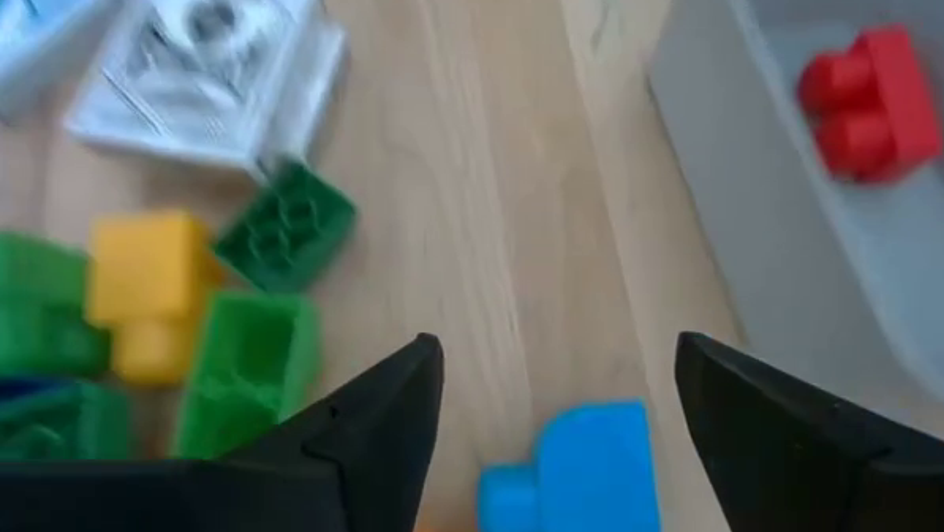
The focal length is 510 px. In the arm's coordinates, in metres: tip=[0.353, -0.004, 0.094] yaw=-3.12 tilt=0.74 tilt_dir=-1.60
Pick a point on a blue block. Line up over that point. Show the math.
Blue block: at (574, 466)
Spot straight below the gripper: (524, 406)
Gap right in the image ≈ 0.014 m
Gap up in the image ≈ -0.022 m
Image right, in the arm's axes = (cos(yaw), sin(yaw)) = (cos(-3.12), sin(-3.12)) = (-1.000, -0.022)
Image up, in the arm's axes = (-sin(yaw), cos(yaw)) = (0.022, -1.000)
Move = gap right * image right + gap up * image up = 0.014 * (-1.000, -0.022) + (-0.022) * (0.022, -1.000) = (-0.014, 0.022) m
Target = tip + move = (0.353, -0.004) + (-0.014, 0.022) = (0.339, 0.018) m
Length of the move = sqrt((-0.014)^2 + 0.022^2) = 0.026 m
Already lined up (within 0.02 m)? 0.026 >= 0.02, so no
